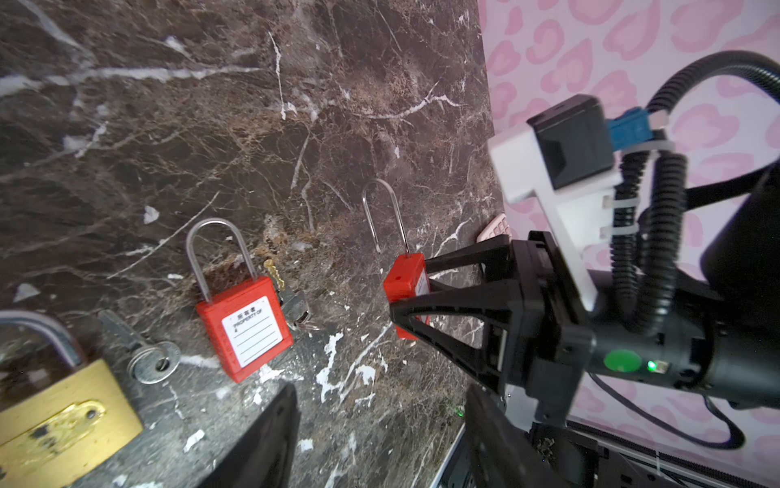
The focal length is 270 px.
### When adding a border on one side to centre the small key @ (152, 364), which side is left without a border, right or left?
Right

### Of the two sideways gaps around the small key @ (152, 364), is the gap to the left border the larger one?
No

